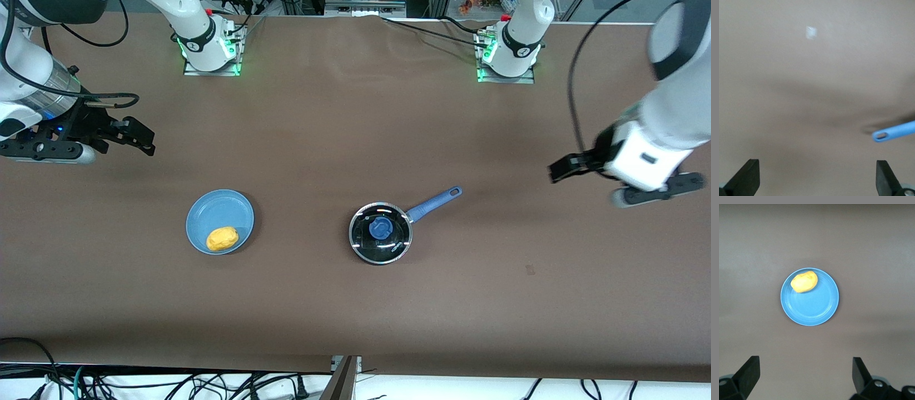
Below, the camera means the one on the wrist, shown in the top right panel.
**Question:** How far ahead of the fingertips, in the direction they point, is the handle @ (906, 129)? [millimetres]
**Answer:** Looks like 301 millimetres.

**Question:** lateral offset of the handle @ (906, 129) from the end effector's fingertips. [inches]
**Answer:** About 7.4 inches to the right, I think.

